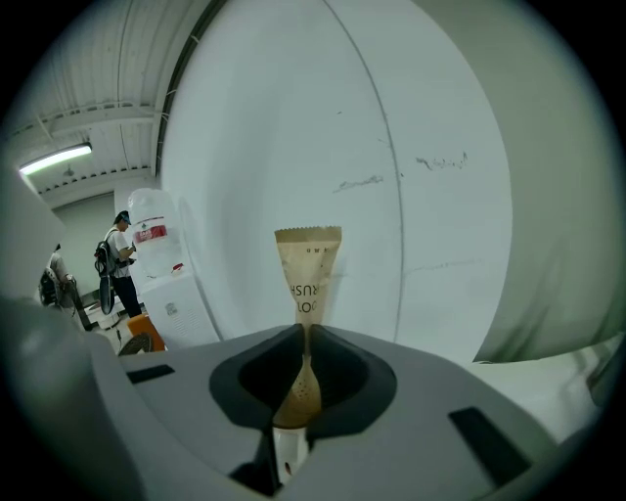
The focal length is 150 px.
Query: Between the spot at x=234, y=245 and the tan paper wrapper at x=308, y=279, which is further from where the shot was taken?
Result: The spot at x=234, y=245, by depth.
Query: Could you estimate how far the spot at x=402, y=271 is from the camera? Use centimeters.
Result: Somewhere near 12.1 centimeters.
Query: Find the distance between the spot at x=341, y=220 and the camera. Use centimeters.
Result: Maybe 14.6 centimeters.
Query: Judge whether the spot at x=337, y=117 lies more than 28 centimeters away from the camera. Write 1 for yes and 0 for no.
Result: 0
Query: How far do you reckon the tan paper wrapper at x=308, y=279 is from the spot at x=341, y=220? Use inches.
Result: I get 2.8 inches.
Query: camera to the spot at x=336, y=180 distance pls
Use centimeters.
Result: Depth: 13.8 centimeters.
